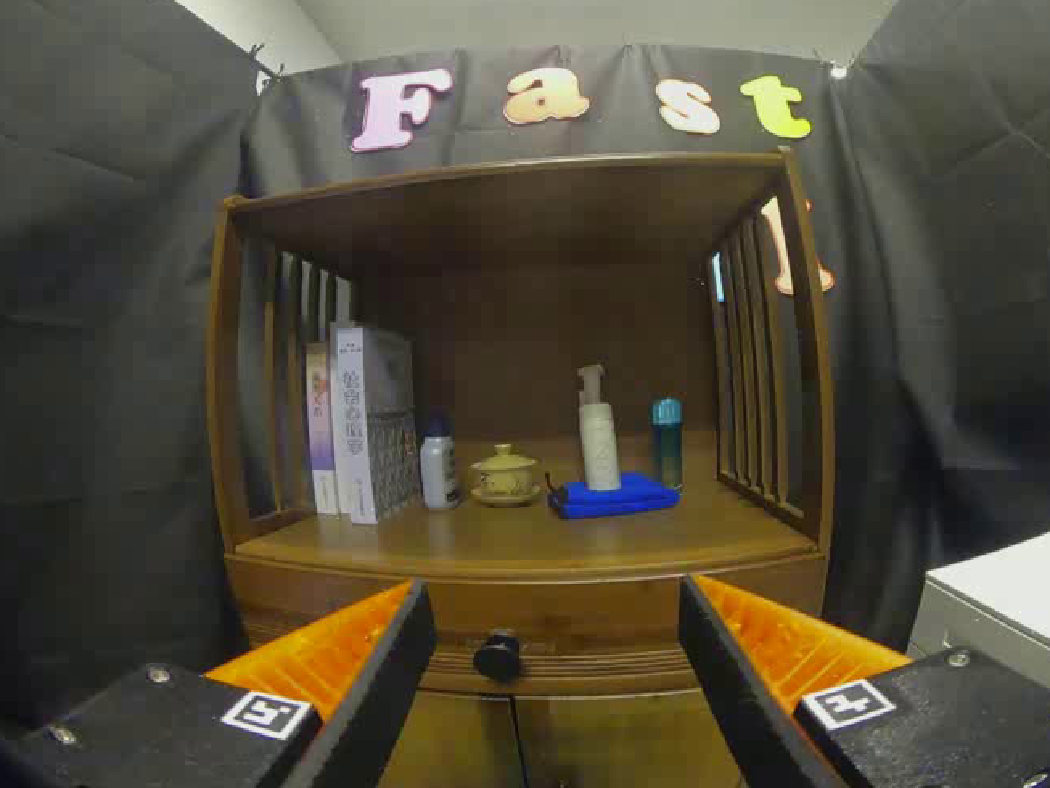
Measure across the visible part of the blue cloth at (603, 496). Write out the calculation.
Actual span ≈ 14.2 cm
Opposite edges: (548, 503), (668, 488)
Span in pixels = √((668 - 548)² + (503 - 488)²) = 121 px
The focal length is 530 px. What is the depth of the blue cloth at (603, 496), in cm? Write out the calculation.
Depth = focal length × actual span / span in pixels = 530 × 14.2 / 121 = 62.2 cm
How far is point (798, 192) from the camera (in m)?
0.406
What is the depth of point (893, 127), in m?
1.027
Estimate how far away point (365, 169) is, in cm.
126.3
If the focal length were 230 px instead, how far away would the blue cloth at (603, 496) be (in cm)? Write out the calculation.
Depth = focal length × actual span / span in pixels = 230 × 14.2 / 121 = 27.0 cm
